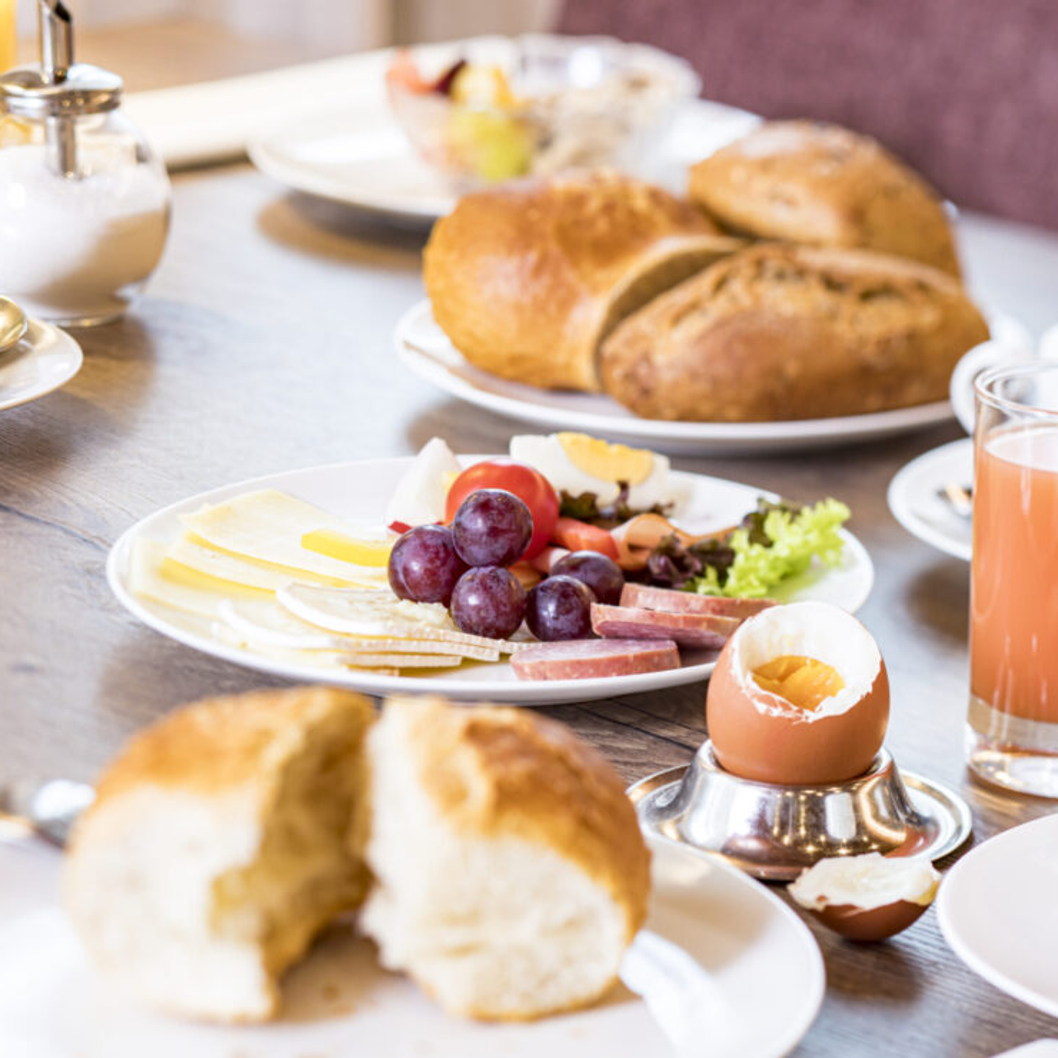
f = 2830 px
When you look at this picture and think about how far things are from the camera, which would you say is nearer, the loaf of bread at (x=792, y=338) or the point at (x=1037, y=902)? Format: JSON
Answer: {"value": "point at (x=1037, y=902)"}
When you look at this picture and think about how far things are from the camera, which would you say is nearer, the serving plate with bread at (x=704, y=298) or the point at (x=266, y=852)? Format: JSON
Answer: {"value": "point at (x=266, y=852)"}
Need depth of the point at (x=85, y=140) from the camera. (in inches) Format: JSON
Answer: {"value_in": 39.0}
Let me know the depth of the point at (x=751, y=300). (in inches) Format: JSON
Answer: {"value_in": 37.9}
